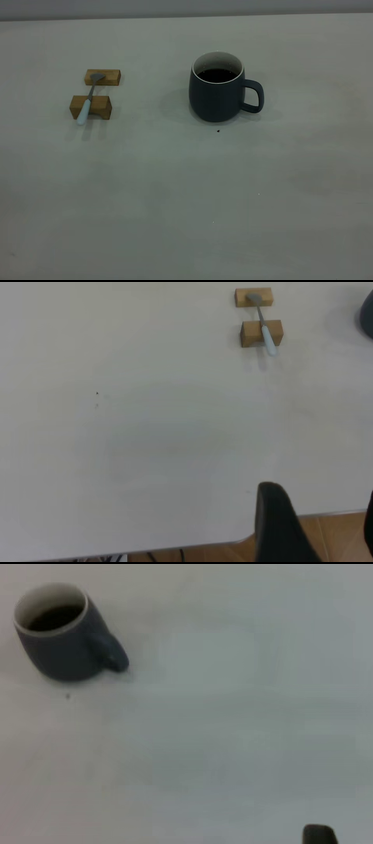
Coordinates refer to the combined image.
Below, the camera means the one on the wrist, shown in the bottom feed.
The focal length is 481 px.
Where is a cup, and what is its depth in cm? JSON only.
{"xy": [63, 643], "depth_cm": 52.3}
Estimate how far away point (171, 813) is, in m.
0.496
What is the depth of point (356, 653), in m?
0.601
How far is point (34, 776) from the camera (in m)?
0.516
